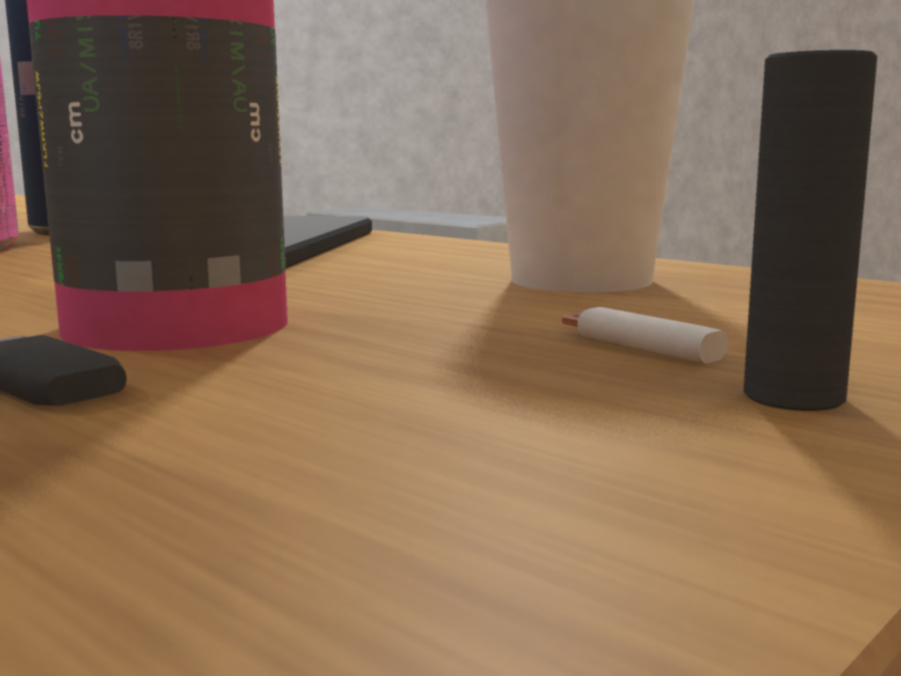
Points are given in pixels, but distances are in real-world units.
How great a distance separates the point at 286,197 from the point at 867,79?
9.152ft

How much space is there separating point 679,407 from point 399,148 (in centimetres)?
288.3

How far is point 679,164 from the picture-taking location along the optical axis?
3.454 meters

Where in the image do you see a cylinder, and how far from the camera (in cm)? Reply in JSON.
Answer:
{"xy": [808, 226], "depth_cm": 17.4}

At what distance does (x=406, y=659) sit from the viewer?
0.098 metres

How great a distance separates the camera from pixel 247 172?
238 millimetres

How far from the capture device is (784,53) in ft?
0.565

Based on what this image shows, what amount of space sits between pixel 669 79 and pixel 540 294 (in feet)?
0.262

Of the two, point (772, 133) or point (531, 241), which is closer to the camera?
point (772, 133)

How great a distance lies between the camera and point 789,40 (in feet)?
11.656

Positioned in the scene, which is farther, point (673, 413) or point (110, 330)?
point (110, 330)

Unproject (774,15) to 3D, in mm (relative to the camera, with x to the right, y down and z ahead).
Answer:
(1205, -1198, 3501)

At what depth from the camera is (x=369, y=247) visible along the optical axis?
434mm

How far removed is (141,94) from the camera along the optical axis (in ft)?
0.725

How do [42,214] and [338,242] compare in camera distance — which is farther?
[42,214]

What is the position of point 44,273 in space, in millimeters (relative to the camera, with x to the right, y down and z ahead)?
(-156, -25, 362)

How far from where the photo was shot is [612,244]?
309 millimetres
